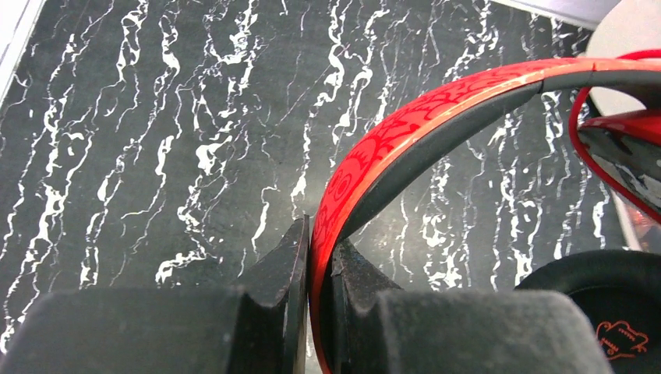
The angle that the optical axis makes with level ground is 78°.
